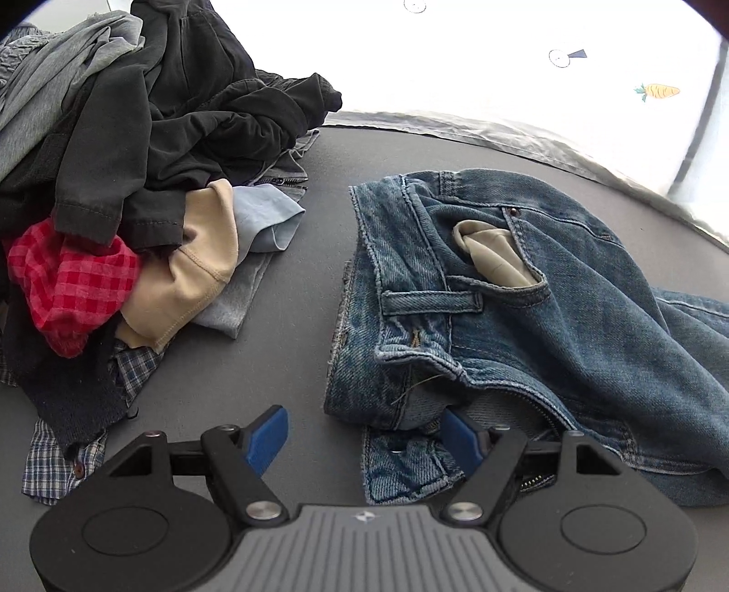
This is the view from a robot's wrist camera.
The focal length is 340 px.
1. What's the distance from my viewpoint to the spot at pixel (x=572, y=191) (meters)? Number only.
0.336
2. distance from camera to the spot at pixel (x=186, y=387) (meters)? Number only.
0.215
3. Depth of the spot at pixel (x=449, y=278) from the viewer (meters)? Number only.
0.190
